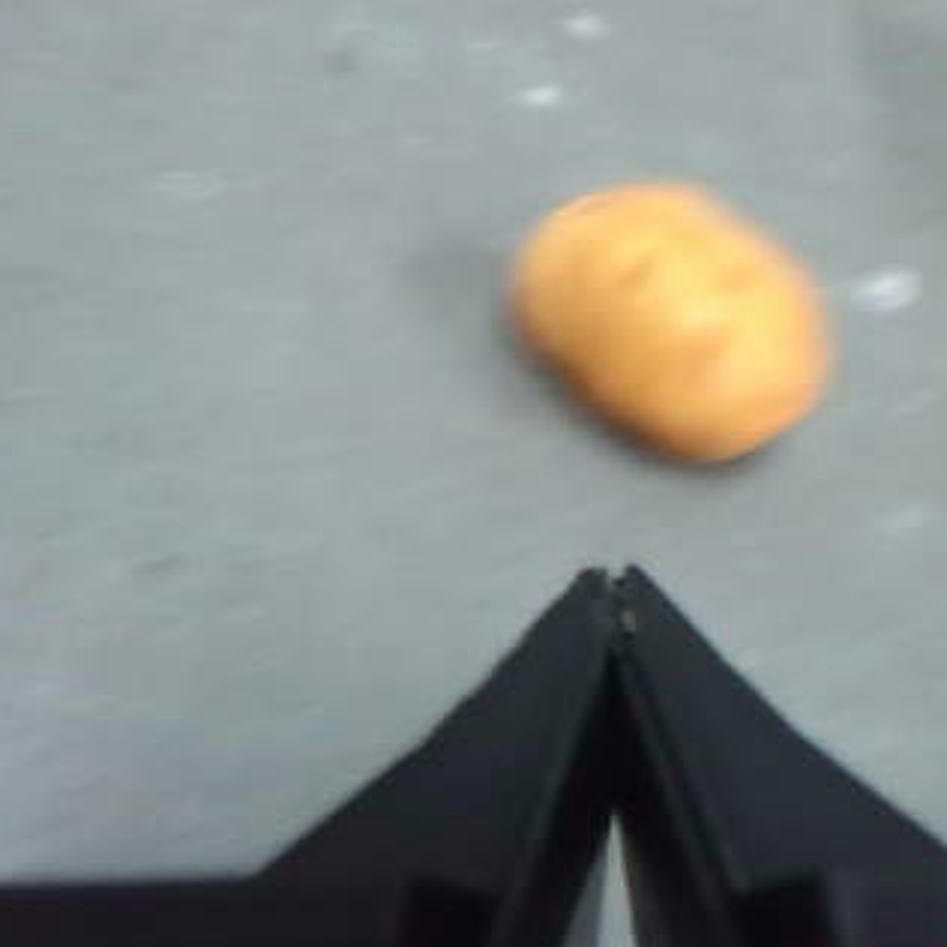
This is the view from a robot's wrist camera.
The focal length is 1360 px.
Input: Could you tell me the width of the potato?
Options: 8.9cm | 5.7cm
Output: 8.9cm
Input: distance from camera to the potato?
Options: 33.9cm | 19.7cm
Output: 33.9cm
